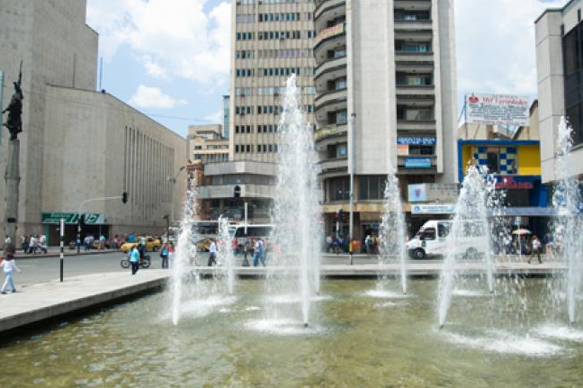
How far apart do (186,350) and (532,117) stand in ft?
166

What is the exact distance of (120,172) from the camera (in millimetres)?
68445

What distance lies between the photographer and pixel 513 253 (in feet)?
125

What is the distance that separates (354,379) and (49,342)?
21.1 ft

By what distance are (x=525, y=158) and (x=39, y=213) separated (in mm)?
53651

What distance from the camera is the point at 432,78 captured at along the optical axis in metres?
46.5

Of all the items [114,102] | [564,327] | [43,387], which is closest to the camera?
[43,387]

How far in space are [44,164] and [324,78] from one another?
3572 cm

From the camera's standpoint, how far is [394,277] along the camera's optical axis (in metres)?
21.5

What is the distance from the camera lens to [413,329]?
10373 millimetres

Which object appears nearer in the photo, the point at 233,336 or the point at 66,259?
the point at 233,336

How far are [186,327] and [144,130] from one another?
72841mm

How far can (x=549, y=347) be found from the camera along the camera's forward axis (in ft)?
28.2

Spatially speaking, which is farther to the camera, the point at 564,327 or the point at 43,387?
the point at 564,327

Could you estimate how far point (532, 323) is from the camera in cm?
1091

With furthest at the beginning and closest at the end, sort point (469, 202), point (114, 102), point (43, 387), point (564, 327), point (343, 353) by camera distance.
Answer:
point (114, 102), point (469, 202), point (564, 327), point (343, 353), point (43, 387)

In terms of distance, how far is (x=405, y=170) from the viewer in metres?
45.5

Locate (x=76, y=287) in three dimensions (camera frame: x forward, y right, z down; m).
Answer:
(15.73, -6.92, 3.01)

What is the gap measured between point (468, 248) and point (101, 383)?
26683 mm

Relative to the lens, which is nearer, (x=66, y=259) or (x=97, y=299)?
(x=97, y=299)

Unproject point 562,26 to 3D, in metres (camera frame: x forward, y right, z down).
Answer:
(26.73, 15.31, -9.44)

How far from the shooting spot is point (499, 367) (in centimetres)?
742

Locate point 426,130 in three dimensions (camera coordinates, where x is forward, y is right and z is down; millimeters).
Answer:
(45720, 12891, -6115)
